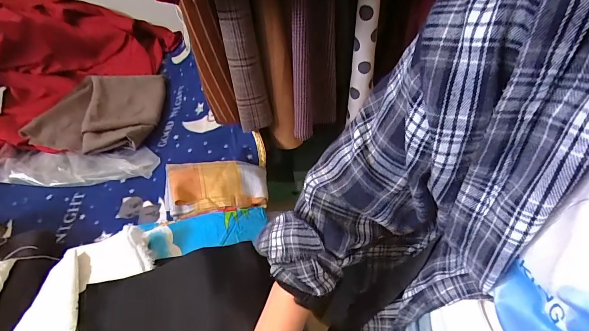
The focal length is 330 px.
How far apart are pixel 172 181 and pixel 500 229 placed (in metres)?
0.509

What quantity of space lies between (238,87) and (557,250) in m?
0.532

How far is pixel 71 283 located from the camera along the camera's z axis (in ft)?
1.566

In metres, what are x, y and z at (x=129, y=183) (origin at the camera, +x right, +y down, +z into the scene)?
(-0.335, 0.036, 0.677)

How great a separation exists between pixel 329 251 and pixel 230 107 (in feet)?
1.329

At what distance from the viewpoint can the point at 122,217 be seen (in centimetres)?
62.0

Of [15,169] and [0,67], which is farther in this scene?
[0,67]

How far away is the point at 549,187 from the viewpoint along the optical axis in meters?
0.191

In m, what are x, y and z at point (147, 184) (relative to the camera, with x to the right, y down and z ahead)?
(-0.299, 0.039, 0.677)

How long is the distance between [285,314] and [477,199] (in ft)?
0.777

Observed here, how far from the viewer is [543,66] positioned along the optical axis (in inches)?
6.85

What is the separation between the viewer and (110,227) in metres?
0.596

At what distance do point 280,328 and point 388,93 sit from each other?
27.2 cm

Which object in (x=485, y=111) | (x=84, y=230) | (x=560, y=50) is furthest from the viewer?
(x=84, y=230)

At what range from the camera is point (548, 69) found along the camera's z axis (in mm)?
175

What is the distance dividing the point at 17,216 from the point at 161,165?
0.887 ft

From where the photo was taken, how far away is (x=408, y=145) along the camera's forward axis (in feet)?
0.867

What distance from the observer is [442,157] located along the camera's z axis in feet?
0.771

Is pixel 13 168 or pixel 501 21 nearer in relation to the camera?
pixel 501 21

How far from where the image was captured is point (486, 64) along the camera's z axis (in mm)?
201

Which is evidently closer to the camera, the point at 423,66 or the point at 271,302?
the point at 423,66

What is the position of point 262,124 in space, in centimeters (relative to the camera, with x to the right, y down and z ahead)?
(-6.6, -8.4, 68.8)

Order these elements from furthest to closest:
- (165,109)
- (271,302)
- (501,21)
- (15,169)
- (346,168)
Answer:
1. (165,109)
2. (15,169)
3. (271,302)
4. (346,168)
5. (501,21)
